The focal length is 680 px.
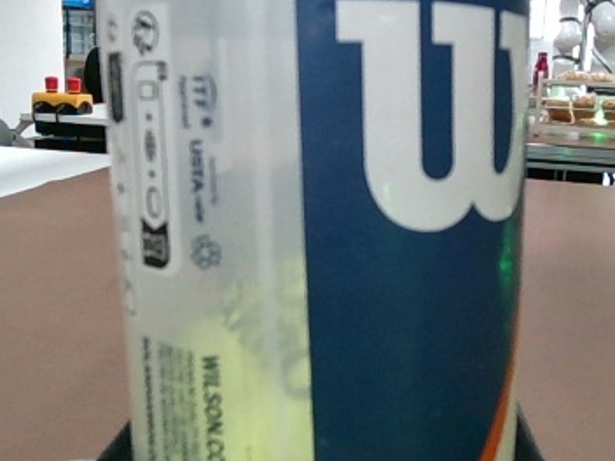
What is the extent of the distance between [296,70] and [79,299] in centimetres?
48.7

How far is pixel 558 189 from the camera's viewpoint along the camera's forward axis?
102.4 centimetres

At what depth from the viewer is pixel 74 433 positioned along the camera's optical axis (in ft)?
1.156

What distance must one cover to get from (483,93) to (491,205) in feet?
0.052

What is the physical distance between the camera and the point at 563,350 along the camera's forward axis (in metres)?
0.452

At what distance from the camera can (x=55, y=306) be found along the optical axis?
51.8 centimetres

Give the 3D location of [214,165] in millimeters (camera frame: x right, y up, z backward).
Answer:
(-12, 9, -89)

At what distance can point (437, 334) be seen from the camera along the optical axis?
9.4cm

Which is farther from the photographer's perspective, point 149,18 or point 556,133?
point 556,133

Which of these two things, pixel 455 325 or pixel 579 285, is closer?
pixel 455 325

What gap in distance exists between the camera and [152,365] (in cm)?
10.3

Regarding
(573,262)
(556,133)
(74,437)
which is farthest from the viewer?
(556,133)

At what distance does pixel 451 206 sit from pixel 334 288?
0.75 inches

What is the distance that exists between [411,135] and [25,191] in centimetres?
90.2

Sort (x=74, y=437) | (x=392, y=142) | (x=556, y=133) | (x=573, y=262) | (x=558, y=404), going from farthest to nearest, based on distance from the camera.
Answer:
(x=556, y=133)
(x=573, y=262)
(x=558, y=404)
(x=74, y=437)
(x=392, y=142)

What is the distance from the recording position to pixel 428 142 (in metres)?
0.087

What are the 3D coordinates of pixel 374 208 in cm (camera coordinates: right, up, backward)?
(0.9, 0.3, -8.8)

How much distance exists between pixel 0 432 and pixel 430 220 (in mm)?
327

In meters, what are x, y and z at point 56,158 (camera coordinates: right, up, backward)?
(-0.434, 0.128, -1.224)

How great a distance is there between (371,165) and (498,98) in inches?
0.82

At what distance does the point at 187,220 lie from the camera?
0.092 m

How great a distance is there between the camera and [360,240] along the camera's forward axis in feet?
0.290

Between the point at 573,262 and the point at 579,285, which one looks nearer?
the point at 579,285
